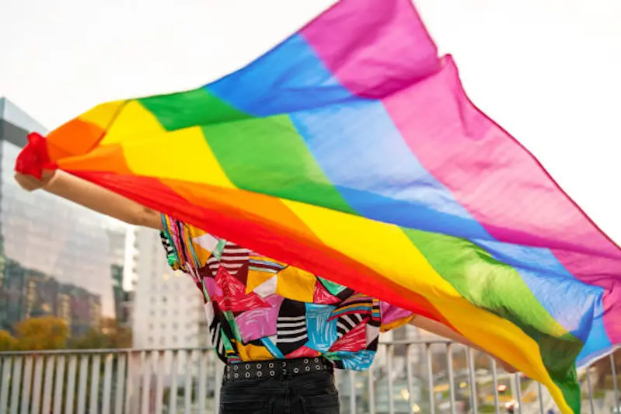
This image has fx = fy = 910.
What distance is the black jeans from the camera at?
2.61 m.
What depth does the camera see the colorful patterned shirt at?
2.68 m.
